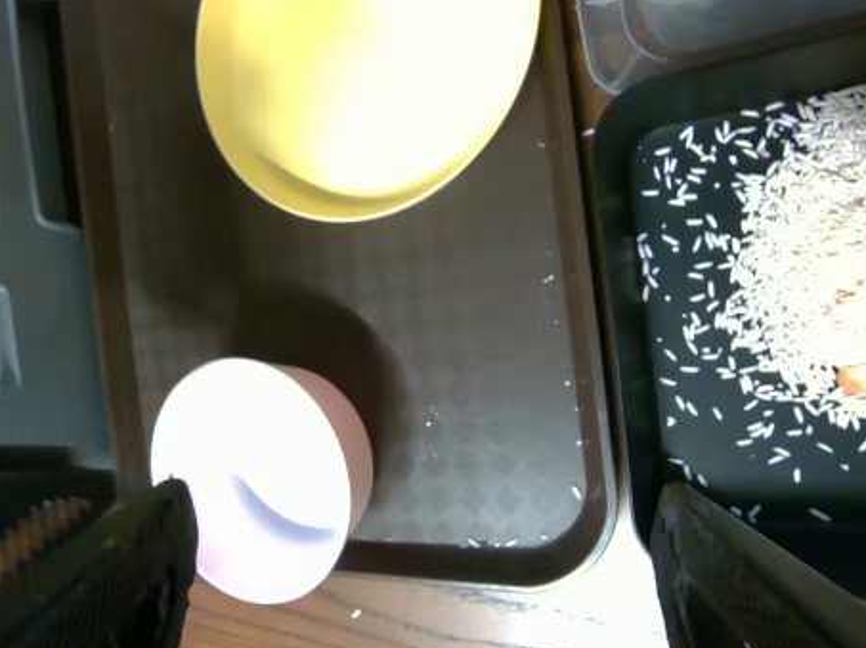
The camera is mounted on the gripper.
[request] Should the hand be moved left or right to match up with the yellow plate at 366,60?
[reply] Should be left.
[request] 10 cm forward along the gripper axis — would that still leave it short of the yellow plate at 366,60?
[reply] Yes
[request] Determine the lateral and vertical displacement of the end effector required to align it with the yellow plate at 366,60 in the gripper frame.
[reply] Shift 2.7 cm to the left and 5.6 cm up.
